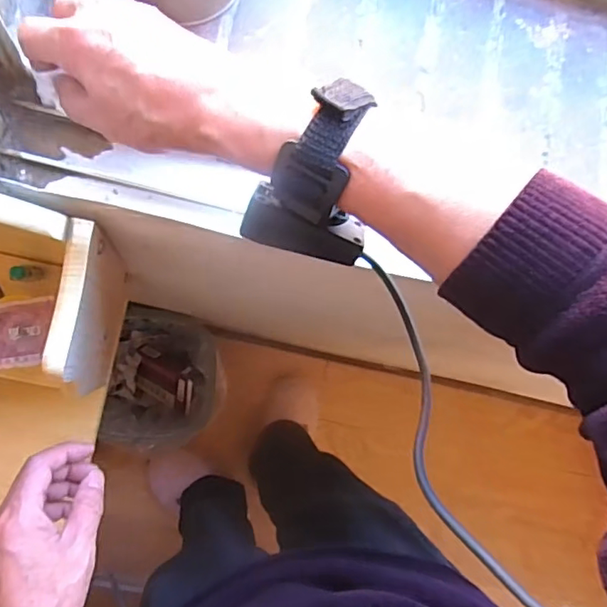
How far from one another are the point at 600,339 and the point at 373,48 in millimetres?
278

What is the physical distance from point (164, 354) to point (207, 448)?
250mm

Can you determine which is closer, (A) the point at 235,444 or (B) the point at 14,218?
(B) the point at 14,218

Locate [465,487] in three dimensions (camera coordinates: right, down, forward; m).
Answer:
(0.345, 0.403, 1.247)

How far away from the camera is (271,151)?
0.880 ft

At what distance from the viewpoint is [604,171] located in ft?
1.450

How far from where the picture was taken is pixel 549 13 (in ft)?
1.492

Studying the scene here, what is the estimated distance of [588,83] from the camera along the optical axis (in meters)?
0.454

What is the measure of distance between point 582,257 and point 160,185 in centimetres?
24.4

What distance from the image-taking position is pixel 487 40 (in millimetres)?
439

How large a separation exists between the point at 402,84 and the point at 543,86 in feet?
0.369

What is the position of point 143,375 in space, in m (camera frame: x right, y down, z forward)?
(-0.334, 0.148, 1.101)

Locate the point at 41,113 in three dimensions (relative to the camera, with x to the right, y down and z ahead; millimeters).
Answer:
(-168, -121, 337)

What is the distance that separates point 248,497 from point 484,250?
104.4cm

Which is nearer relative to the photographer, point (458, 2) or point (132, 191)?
point (132, 191)

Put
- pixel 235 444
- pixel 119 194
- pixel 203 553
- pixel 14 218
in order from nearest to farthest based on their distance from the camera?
pixel 14 218 → pixel 119 194 → pixel 203 553 → pixel 235 444

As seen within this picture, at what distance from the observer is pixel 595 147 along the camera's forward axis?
0.445 m

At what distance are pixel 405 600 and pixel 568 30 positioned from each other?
450mm

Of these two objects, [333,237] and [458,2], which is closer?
[333,237]

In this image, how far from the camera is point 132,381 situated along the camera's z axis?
1.103 metres

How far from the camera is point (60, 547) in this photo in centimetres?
34.2

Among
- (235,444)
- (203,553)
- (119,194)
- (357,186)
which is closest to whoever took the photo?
(357,186)

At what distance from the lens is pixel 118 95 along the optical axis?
276mm
